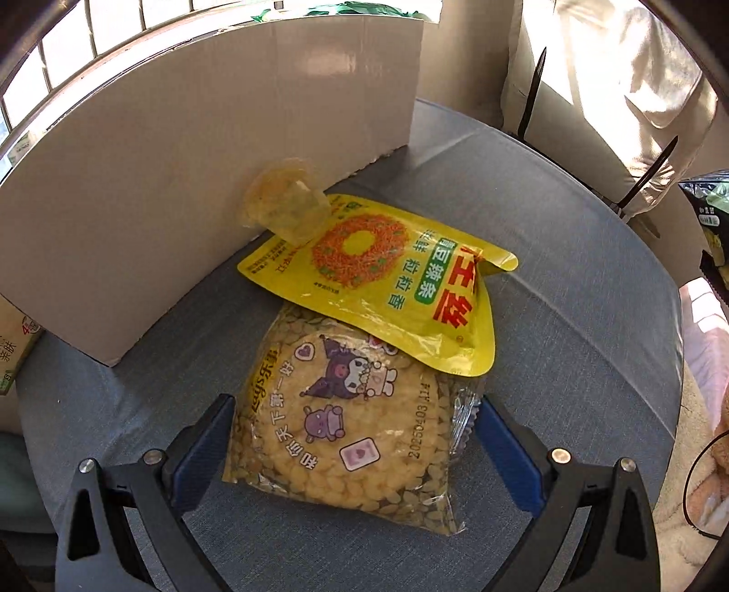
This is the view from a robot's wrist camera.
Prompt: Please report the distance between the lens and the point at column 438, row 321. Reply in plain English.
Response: The point at column 438, row 321 is at a depth of 11.0 cm.

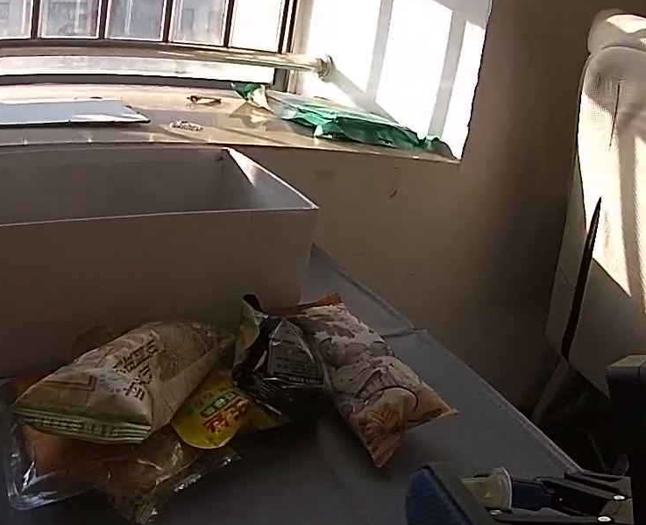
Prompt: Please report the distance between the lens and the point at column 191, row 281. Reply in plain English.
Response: The point at column 191, row 281 is at a depth of 39.9 cm.

